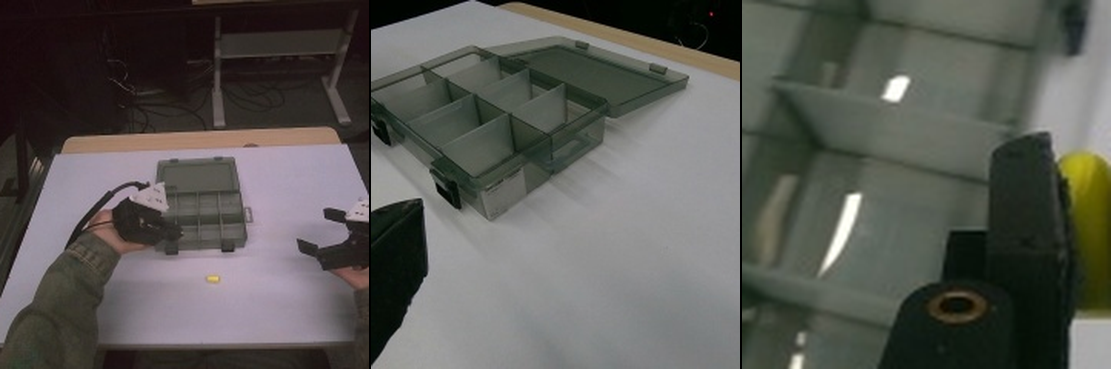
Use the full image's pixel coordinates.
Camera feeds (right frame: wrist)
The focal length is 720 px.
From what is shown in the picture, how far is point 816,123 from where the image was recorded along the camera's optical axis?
0.21 meters

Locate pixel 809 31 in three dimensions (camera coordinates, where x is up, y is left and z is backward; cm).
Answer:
(4.4, 3.3, -20.9)

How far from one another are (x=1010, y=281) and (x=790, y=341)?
0.484ft

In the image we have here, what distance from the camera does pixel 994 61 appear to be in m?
0.23

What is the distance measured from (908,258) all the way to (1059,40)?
0.09 metres

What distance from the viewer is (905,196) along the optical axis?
22.2 cm

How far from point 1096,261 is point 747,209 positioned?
0.406ft

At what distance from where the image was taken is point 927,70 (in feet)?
0.78

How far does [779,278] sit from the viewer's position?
0.574 ft

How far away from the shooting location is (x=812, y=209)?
0.736 feet

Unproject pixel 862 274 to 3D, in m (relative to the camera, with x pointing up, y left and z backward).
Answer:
(-0.026, 0.018, -0.216)

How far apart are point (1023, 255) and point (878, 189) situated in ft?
0.49

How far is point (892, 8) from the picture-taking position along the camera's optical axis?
0.766 feet

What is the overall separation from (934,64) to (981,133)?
0.06 meters

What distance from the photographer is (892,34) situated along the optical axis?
0.24 metres

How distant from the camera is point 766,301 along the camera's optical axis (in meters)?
0.21

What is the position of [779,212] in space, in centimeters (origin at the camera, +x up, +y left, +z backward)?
(-0.8, 4.1, -21.4)
